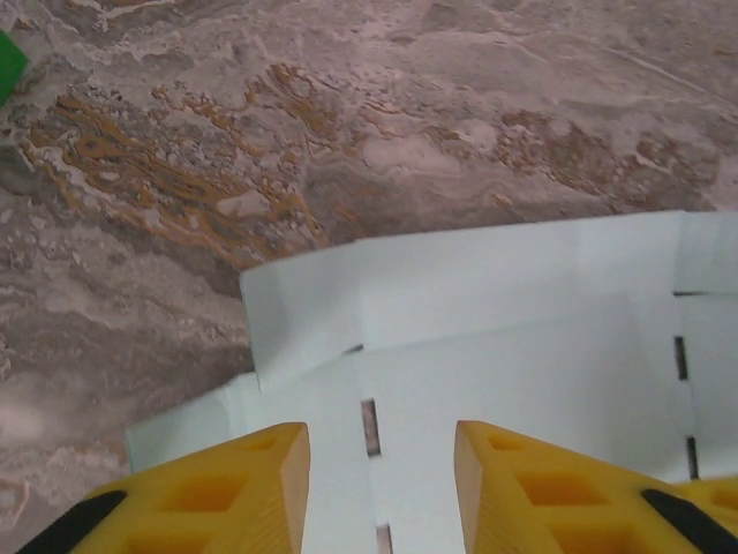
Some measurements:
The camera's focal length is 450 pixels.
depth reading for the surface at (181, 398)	14.3 cm.
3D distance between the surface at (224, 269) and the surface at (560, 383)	13.8 cm.
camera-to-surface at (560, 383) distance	18.4 cm.
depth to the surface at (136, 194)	14.2 cm.
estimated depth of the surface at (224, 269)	14.9 cm.
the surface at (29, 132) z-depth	13.4 cm.
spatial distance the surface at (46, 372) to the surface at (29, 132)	7.2 cm.
